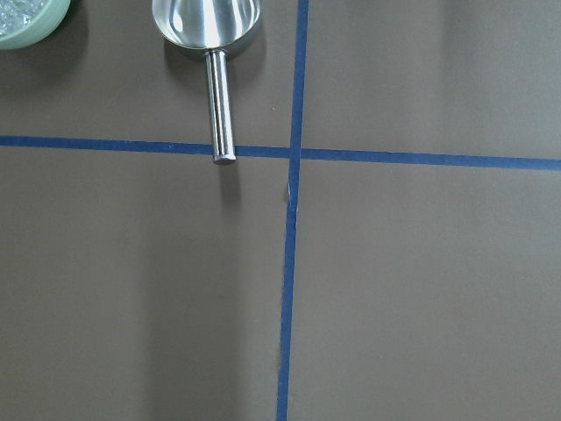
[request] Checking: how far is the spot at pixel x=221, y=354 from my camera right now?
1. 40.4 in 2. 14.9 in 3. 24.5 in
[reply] 2
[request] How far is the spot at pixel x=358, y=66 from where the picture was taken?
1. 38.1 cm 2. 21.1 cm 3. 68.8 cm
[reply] 1
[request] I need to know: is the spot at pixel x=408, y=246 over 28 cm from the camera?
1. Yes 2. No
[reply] 1
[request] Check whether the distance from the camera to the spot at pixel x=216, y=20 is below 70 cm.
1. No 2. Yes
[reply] 2
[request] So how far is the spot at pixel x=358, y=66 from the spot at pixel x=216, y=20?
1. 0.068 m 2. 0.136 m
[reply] 2
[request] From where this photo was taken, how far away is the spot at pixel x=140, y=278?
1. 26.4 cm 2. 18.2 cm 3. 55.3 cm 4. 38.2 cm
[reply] 4
